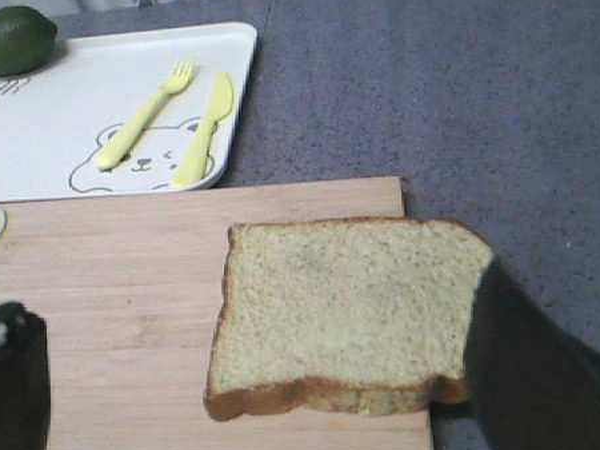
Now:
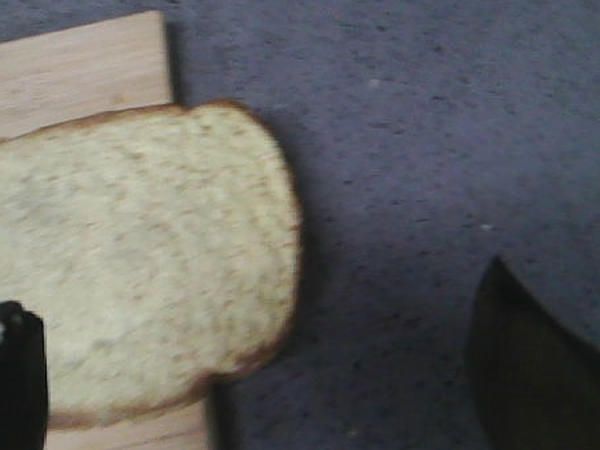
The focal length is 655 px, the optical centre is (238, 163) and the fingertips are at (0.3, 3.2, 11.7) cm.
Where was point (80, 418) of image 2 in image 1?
[336, 383]
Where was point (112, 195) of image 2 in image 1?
[366, 262]
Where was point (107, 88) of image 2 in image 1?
[359, 212]
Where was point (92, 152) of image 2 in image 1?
[353, 237]
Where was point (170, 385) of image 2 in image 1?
[407, 377]
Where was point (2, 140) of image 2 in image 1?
[289, 224]
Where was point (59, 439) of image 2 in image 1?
[311, 414]
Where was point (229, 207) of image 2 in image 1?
[454, 280]
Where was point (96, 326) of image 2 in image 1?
[351, 333]
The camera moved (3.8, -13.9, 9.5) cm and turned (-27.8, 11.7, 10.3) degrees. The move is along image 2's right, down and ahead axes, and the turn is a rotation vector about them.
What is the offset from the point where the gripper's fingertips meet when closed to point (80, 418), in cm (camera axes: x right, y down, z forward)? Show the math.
Same point in image 1: (336, 383)
Lens distortion: small
Corrected for the turn = (336, 383) rotated by (27.8, -11.7, -10.3) degrees = (206, 48)
Parallax in y = 48 - 418 = -370 px
Pixels from centre = 48 - 163 = -115 px
Depth = (focal length * move down - pixels from centre * move ahead) / parallax = (655 * (-13.9) - (-115) * 9.5) / (-370) = (-9104.5 - (-1092.5)) / (-370) = -8012 / (-370) = 21.7 cm
Right of the camera = (x - centre x) * depth / focal length = (80 - 238) * 21.7 / 655 = -5.2 cm
Down from the camera = (y - centre y) * depth / focal length = (418 - 163) * 21.7 / 655 = 8.4 cm
Offset = (right, down, depth) - fingertips = (-5.2, 8.4, 21.7) - (0.3, 3.2, 11.7) = (-5.5, 5.2, 10.0) cm
Would the fingertips close on that exact spot? no
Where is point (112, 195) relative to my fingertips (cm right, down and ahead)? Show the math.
Same point in image 1: (366, 262)
Lens distortion: small
Corrected for the turn = (366, 262) rotated by (27.8, -11.7, -10.3) degrees = (218, -77)
Parallax in y = -77 - 195 = -272 px
Pixels from centre = -77 - 163 = -240 px
Depth = (focal length * move down - pixels from centre * move ahead) / parallax = (655 * (-13.9) - (-240) * 9.5) / (-272) = (-9104.5 - (-2280)) / (-272) = -6824.5 / (-272) = 25.1 cm
Right of the camera = (x - centre x) * depth / focal length = (112 - 238) * 25.1 / 655 = -4.8 cm
Down from the camera = (y - centre y) * depth / focal length = (195 - 163) * 25.1 / 655 = 1.2 cm
Offset = (right, down, depth) - fingertips = (-4.8, 1.2, 25.1) - (0.3, 3.2, 11.7) = (-5.1, -2.0, 13.4) cm
Would the fingertips close on that exact spot? no
